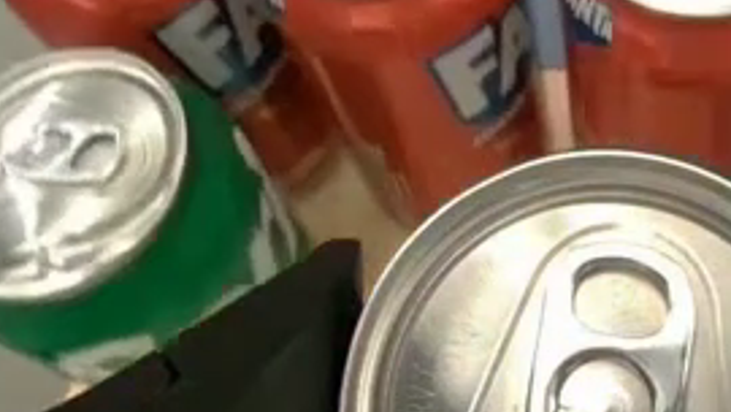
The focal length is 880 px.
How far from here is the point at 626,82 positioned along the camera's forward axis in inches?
7.46

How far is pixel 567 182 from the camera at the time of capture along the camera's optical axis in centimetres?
9.6

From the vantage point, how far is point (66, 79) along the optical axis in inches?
7.85

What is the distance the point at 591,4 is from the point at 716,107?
0.121ft

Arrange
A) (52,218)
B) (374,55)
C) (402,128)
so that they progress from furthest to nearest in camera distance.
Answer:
(402,128) > (374,55) > (52,218)

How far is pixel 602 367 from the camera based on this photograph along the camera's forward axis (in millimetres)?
88

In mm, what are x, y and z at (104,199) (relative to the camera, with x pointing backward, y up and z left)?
(-180, 2, 49)

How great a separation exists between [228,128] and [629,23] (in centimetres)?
9.0

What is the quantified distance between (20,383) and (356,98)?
1.202 m

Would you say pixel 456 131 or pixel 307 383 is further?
pixel 456 131

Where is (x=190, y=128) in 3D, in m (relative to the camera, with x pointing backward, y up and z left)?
(-0.188, 0.016, 0.034)

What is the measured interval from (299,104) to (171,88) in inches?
3.57

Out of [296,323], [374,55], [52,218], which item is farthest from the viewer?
[374,55]

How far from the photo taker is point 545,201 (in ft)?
0.314

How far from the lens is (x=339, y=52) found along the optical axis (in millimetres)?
208

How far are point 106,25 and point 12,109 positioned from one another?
1.55 inches

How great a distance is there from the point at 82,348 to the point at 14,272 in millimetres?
22

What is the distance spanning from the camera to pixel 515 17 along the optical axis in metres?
0.211

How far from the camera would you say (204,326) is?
87 millimetres

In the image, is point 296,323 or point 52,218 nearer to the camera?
point 296,323

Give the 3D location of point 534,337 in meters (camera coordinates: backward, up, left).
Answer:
(-0.092, -0.014, -0.018)

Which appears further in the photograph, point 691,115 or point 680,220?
point 691,115

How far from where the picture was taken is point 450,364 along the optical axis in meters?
0.093
